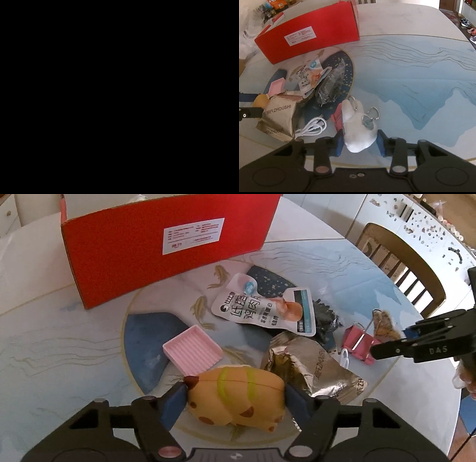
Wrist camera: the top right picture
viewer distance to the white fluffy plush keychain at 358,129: 12.5 cm.
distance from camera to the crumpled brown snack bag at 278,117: 17.2 cm.
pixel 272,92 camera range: 25.8 cm.
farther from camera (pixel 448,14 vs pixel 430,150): Pixel 448,14.
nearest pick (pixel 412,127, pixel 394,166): Pixel 394,166.
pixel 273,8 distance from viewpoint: 81.1 cm.
